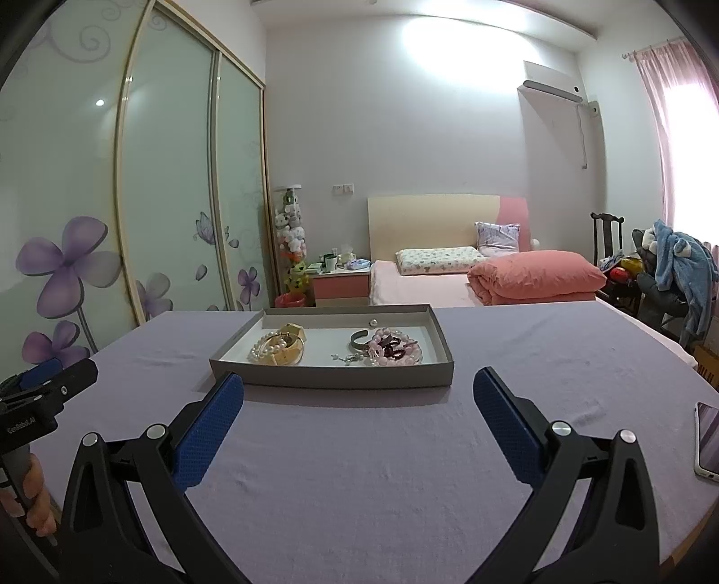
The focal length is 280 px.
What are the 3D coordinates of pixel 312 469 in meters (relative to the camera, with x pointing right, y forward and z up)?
(-0.041, 0.210, -0.159)

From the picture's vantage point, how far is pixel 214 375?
13.53 inches

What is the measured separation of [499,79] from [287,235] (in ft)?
8.305

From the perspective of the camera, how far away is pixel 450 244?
2.255 metres

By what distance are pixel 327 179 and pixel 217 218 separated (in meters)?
1.079

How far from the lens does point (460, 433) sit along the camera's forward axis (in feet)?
0.775

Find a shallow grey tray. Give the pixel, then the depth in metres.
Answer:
[332,376], 0.318 metres

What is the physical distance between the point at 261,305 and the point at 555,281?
2050mm

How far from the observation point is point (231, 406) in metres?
0.093

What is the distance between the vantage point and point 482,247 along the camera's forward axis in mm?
2127

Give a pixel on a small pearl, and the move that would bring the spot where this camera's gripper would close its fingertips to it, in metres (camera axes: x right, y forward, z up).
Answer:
[372,321], offset (0.024, 0.373, -0.018)

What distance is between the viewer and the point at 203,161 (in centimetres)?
133.5

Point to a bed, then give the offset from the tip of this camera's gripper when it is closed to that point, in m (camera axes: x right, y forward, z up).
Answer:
(427, 287), offset (0.411, 1.520, 0.061)

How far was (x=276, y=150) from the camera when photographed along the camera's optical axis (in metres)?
2.184

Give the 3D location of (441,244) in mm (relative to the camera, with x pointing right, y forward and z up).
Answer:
(696, 2264, 400)

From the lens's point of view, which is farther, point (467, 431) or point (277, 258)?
point (277, 258)

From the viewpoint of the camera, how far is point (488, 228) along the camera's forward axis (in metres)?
2.104

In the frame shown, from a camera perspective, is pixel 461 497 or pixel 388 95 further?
pixel 388 95

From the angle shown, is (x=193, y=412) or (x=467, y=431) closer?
(x=193, y=412)

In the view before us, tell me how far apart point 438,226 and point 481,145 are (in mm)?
881

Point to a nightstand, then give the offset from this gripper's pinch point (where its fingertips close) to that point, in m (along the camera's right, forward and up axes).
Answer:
(341, 280), offset (-0.136, 1.992, 0.122)

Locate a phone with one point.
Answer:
(707, 442)
